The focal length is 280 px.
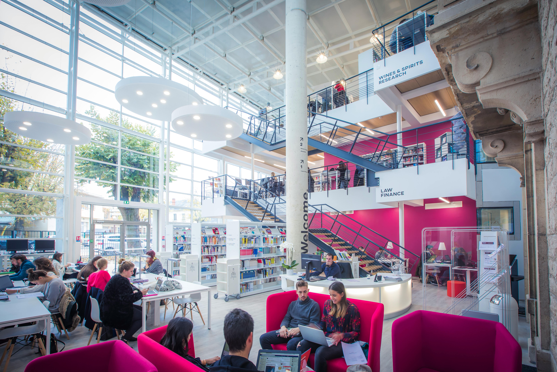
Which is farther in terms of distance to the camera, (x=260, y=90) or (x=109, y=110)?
(x=260, y=90)

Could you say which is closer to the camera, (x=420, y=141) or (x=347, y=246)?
(x=347, y=246)

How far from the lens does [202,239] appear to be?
934cm

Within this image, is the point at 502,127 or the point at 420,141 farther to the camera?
the point at 420,141

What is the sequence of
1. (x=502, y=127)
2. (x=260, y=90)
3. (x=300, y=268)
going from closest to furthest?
1. (x=502, y=127)
2. (x=300, y=268)
3. (x=260, y=90)

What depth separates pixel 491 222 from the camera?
9.02m

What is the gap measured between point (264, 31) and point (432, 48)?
11.4 meters

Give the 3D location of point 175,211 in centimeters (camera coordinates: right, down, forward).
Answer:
(-550, 137, 1497)

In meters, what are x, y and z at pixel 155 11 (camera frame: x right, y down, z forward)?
(-5.08, -7.15, 11.55)

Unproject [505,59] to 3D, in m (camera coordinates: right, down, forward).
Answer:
(1.88, -1.04, 2.33)

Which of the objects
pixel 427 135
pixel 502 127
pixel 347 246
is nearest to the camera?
pixel 502 127

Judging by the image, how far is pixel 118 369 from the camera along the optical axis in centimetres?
214

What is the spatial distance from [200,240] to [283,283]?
3411 mm

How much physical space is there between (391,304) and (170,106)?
666 centimetres

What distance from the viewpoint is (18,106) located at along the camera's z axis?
9.85 m

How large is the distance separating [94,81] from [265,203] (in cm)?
903

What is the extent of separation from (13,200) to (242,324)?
11.5m

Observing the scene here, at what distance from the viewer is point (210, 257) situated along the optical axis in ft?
32.2

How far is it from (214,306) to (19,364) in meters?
3.62

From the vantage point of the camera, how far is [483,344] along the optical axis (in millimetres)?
2652

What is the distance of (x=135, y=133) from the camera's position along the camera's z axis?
13.4 m

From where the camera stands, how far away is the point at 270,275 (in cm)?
924

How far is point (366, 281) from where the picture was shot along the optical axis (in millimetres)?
5688
